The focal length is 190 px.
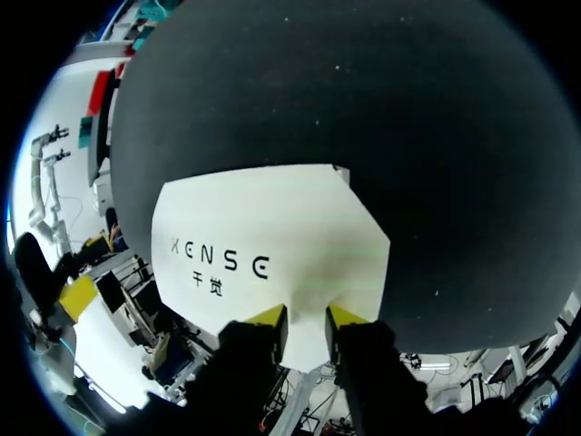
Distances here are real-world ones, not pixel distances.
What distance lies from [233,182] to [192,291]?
0.347ft

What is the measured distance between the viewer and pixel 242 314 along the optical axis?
0.13m

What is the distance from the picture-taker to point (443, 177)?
0.11 m

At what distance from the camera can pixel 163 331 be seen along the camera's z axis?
1.99 meters

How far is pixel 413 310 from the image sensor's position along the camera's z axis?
6.12 inches

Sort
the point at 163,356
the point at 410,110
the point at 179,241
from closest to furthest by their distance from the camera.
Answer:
the point at 410,110 < the point at 179,241 < the point at 163,356

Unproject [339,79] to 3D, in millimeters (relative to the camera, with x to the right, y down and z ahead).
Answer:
(28, -123, 114)

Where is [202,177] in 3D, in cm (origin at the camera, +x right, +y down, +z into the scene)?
(-8.7, -4.8, 14.2)

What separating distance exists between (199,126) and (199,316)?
0.21m

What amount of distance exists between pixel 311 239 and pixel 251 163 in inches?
4.17

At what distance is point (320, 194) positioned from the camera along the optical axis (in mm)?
108

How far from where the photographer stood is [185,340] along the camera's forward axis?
87.02 inches

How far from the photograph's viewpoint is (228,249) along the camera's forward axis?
0.429 ft

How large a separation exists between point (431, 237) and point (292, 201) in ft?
0.38

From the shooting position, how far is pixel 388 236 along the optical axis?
5.68 inches

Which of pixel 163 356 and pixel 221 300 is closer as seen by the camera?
pixel 221 300

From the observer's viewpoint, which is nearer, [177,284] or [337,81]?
[337,81]

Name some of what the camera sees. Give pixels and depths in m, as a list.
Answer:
- box (263, 246): 0.120 m
